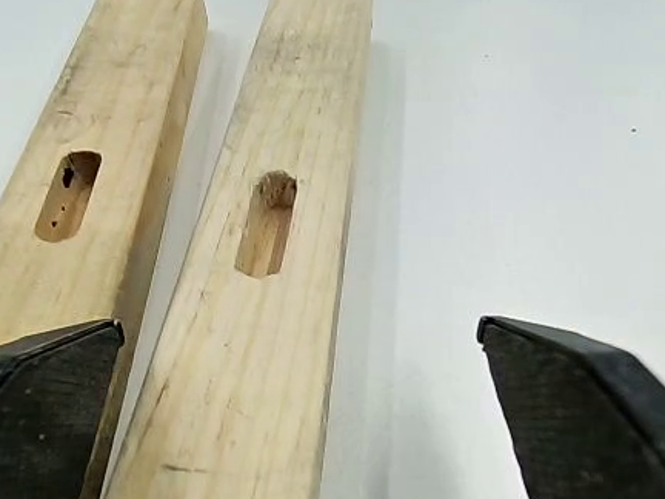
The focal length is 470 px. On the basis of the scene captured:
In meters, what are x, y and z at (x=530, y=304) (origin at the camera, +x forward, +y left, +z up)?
(0.131, -0.054, -0.015)

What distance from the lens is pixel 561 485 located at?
6.7 cm

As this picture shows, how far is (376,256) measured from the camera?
13.8 centimetres

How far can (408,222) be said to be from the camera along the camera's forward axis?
146 millimetres

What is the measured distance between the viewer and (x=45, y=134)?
13.3 cm

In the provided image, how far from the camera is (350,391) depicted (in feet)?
0.37

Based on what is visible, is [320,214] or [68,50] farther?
[68,50]

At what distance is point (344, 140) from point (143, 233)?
0.197 ft

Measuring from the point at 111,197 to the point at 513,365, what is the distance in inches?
4.04

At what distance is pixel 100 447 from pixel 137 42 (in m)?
0.13

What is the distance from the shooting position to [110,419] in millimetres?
94

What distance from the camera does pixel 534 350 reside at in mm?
78

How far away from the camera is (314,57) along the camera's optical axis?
0.15m

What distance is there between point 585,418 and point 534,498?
0.078ft

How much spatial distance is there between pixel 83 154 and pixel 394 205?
0.09 meters

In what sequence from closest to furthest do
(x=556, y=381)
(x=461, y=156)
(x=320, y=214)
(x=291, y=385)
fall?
(x=556, y=381), (x=291, y=385), (x=320, y=214), (x=461, y=156)

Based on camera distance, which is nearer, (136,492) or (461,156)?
(136,492)

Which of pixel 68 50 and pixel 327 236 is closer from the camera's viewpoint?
pixel 327 236

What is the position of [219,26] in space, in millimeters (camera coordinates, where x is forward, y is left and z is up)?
(203, 47, 91)

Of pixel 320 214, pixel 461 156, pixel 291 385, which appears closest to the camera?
pixel 291 385

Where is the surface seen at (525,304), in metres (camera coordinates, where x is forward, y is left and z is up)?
(0.131, -0.053, -0.015)

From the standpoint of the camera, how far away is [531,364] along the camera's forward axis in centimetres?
7.7
